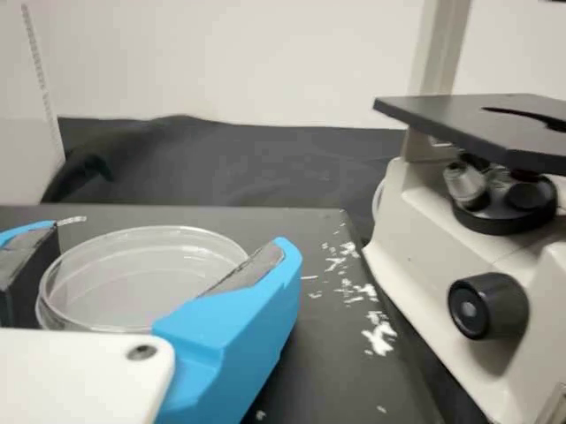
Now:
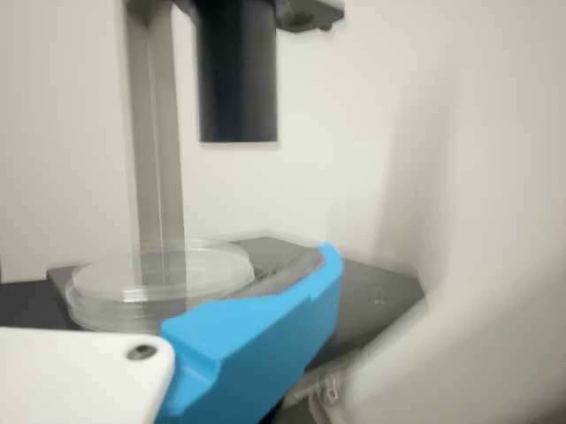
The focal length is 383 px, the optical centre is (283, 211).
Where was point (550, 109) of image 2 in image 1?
out of view
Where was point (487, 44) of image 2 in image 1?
out of view
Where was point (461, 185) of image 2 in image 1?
out of view
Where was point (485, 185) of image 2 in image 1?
out of view
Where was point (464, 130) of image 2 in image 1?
out of view
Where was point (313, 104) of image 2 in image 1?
out of view
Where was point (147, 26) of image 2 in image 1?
out of view
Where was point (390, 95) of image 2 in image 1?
out of view
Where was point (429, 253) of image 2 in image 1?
out of view
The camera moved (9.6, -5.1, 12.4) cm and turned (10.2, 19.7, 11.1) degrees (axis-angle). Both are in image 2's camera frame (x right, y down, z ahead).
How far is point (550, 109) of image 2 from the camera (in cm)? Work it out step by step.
Same point in image 1: out of view, so can't triangulate
Estimated depth: about 28.6 cm
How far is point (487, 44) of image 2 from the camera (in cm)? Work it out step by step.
Same point in image 1: out of view, so can't triangulate
Estimated depth: about 30.6 cm
